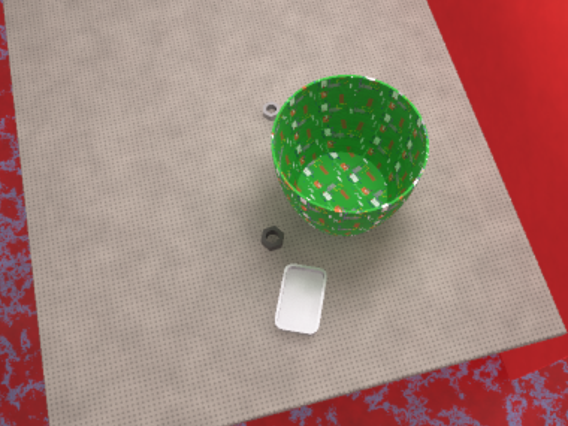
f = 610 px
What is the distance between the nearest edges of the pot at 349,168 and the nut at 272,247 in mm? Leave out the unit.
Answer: 43
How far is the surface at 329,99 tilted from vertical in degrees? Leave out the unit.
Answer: 6
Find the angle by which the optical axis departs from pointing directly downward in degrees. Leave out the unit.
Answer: 24
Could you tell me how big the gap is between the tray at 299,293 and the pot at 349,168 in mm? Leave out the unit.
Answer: 64
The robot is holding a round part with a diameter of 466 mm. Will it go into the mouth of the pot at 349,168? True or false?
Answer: False.
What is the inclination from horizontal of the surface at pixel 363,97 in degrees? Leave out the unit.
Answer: 84
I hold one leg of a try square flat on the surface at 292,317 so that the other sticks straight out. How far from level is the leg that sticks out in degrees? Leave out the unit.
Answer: 90
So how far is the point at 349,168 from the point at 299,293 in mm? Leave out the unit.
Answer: 270
